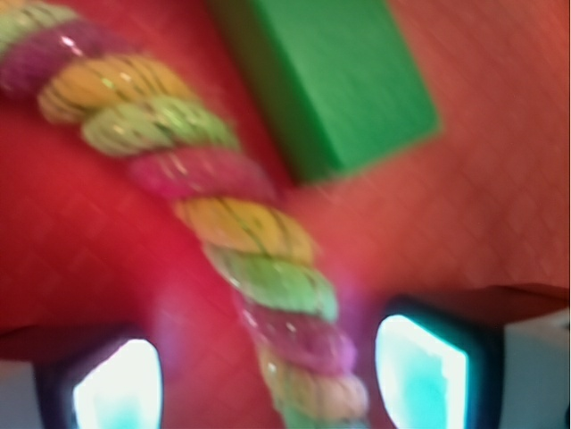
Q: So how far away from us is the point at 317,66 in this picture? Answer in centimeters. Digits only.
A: 6.9
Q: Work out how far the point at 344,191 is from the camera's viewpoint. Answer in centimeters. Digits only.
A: 9.3
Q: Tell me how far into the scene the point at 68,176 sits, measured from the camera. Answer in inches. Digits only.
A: 3.1
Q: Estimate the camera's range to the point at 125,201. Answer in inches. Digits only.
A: 3.2
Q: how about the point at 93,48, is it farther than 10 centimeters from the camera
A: no
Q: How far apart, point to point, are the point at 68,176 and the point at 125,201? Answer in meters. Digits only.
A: 0.017
